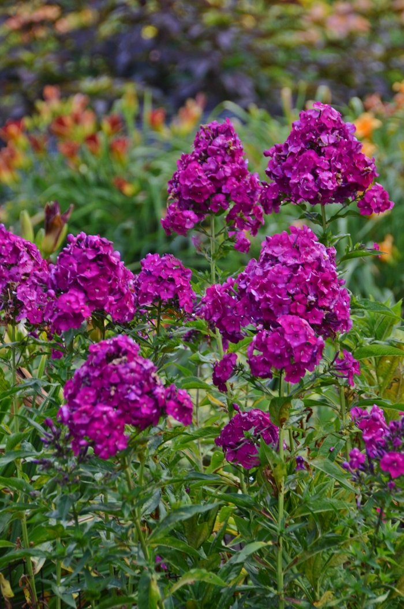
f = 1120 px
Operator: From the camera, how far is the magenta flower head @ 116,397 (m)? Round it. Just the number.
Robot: 1.20
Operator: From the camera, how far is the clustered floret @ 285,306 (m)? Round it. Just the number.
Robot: 1.28
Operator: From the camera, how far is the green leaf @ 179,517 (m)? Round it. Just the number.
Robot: 1.26
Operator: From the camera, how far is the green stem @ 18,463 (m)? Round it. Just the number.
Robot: 1.52
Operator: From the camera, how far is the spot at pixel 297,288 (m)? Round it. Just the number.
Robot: 1.28
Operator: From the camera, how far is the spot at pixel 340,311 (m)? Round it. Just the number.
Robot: 1.31
